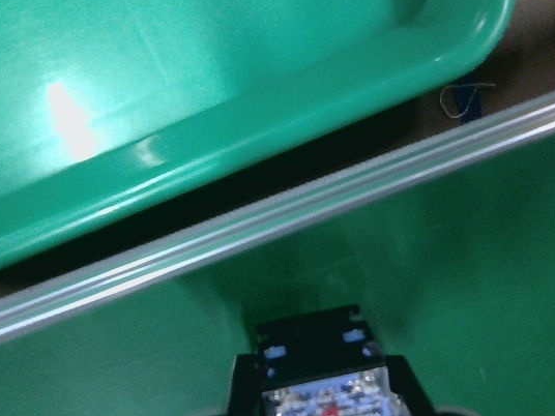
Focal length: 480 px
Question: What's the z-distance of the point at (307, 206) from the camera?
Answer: 150mm

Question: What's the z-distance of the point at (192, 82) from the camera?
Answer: 187mm

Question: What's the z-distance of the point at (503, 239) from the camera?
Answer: 156mm

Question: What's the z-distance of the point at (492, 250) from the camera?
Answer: 157mm

